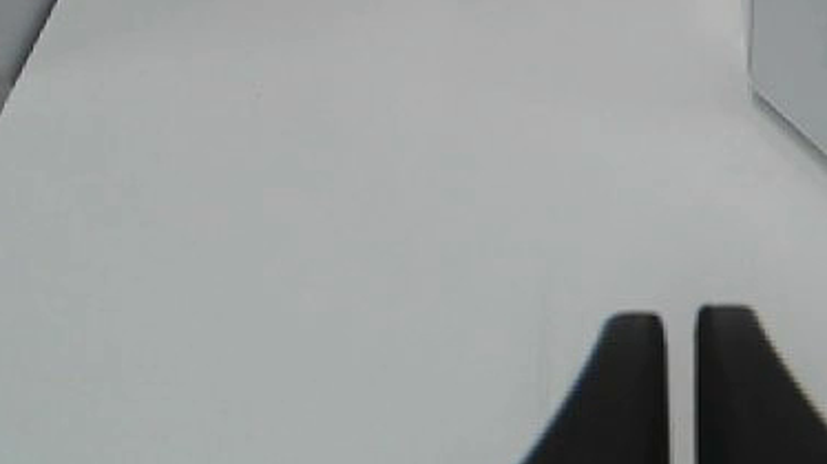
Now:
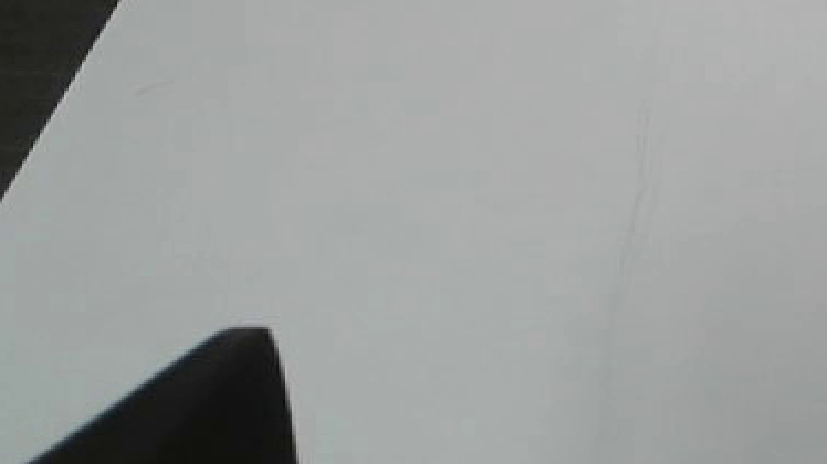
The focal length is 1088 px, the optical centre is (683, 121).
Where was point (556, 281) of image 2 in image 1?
out of view
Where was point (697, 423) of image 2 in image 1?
out of view
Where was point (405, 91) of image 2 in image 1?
[255, 377]
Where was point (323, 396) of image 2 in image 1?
out of view
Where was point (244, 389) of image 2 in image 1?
on the gripper
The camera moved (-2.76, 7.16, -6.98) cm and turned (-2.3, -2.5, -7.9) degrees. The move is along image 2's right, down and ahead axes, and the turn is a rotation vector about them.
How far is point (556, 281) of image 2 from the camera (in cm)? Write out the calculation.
In image 1: out of view, so can't triangulate
Depth by eye ≈ 42.9 cm
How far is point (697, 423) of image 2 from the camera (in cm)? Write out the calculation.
In image 1: out of view, so can't triangulate
Depth by eye ≈ 39.1 cm
